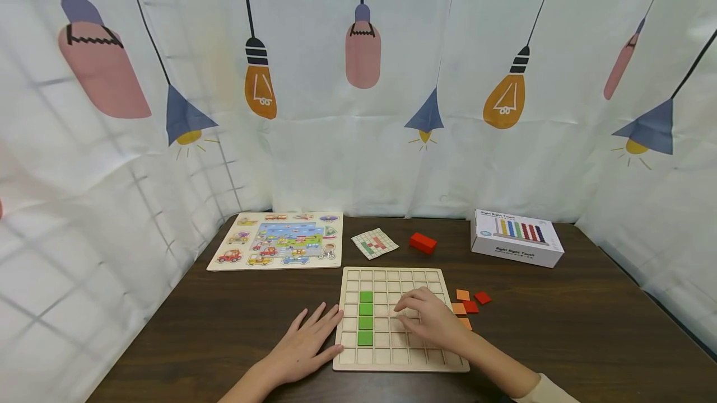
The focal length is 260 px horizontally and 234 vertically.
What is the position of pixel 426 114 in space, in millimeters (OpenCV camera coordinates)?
(128, -216, 575)

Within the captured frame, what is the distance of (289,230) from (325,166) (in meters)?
0.21

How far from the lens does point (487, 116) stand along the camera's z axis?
574mm

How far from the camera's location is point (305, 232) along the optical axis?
2.271ft

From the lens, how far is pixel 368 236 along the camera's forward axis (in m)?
0.70

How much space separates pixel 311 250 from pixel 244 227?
21.1cm

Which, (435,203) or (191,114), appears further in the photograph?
(435,203)

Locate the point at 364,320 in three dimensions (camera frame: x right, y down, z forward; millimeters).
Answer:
(-8, 249, 490)

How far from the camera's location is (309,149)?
65.4 centimetres

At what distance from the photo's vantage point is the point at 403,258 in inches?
24.87

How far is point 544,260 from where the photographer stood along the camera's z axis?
23.98 inches

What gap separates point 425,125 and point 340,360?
1.773 ft

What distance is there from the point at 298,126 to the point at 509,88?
1.528ft

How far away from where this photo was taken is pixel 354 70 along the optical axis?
545mm

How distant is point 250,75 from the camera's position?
1.806ft

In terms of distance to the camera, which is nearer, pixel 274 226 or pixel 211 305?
pixel 211 305

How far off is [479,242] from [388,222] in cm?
24.9

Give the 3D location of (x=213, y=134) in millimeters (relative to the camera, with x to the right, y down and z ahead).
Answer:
(-366, -175, 611)

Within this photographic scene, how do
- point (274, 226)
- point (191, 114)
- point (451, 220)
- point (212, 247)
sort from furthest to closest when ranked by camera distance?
point (451, 220) > point (274, 226) > point (212, 247) > point (191, 114)

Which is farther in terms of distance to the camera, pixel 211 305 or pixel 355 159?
pixel 355 159

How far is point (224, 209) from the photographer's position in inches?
28.62

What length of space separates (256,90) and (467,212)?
2.163 ft

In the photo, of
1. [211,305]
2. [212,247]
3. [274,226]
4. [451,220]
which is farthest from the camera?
[451,220]
